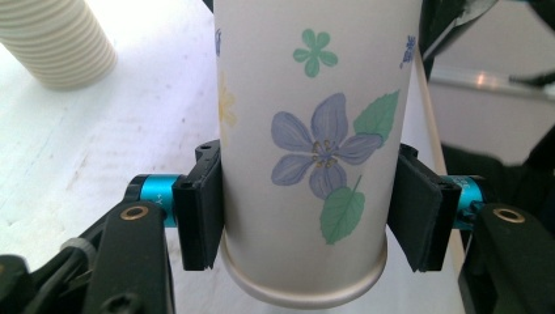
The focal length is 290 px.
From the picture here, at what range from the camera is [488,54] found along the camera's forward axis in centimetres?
112.2

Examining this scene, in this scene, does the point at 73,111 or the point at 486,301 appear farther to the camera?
the point at 73,111

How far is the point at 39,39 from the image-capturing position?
0.216 metres

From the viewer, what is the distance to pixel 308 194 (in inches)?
2.94

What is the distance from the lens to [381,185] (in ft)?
0.264

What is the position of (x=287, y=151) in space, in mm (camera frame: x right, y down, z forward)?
(2, -1, 71)

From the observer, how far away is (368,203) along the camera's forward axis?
0.080 m

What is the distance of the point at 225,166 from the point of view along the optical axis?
0.085 meters

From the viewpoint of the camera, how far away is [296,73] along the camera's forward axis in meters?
0.065

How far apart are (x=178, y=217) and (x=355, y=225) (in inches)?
1.94

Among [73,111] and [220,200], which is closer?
[220,200]

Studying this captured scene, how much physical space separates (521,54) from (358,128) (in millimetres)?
1468

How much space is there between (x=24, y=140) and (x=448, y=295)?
0.322m

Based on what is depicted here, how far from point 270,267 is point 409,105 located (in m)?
0.212

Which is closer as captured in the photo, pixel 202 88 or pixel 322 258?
pixel 322 258

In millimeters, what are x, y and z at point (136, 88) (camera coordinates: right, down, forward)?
(-129, -63, 259)

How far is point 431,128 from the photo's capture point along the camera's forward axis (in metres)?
0.229

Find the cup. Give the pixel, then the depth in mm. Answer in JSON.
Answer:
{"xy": [306, 97], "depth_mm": 66}
